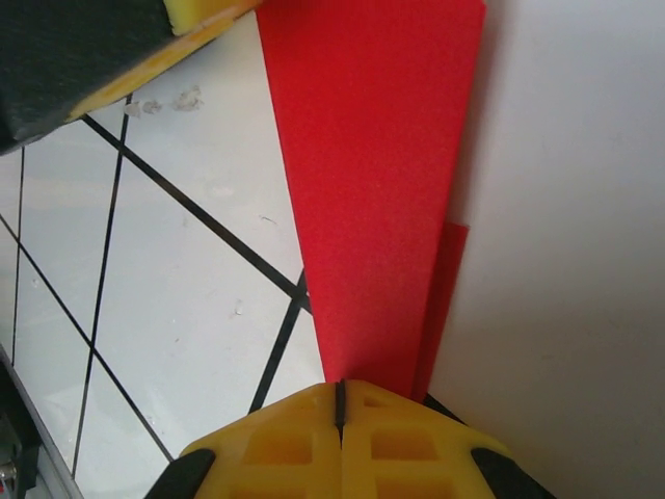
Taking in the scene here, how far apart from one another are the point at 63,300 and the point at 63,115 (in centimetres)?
17.0

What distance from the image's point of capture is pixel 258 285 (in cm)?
11.7

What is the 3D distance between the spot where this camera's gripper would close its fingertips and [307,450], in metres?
0.024

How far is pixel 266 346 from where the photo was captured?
0.388 feet

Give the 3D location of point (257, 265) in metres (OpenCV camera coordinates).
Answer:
(-0.021, 0.003, 0.117)

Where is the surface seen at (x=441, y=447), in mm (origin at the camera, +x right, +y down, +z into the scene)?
(17, 30, 64)

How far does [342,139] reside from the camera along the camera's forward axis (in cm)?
8.8

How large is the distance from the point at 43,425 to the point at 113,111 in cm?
22.0

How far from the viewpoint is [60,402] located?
233mm

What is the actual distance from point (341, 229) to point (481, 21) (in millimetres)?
47

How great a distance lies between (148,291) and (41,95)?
98 mm

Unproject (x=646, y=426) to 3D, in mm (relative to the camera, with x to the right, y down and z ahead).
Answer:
(51, 28, 65)

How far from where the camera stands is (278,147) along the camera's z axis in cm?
10.6

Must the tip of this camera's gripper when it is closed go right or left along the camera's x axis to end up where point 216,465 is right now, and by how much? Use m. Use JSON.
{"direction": "left", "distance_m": 0.019}

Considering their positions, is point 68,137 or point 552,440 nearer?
point 552,440

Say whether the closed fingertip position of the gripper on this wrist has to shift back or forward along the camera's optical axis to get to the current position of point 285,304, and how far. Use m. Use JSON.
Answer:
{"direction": "forward", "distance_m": 0.019}

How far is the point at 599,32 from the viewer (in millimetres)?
63

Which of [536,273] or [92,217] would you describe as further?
[92,217]

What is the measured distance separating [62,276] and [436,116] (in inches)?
8.16

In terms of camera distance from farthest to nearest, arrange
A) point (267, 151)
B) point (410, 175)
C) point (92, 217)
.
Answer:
point (92, 217) → point (267, 151) → point (410, 175)

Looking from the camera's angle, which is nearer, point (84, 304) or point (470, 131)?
point (470, 131)

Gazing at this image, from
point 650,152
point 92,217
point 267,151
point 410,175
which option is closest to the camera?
point 650,152

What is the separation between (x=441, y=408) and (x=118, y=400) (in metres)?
0.158

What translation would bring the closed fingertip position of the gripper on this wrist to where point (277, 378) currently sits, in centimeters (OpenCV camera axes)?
(-1.8, 0.1, 2.4)

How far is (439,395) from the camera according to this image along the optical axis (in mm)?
87

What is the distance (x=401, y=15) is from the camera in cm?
7.7

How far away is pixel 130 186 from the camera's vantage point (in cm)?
15.5
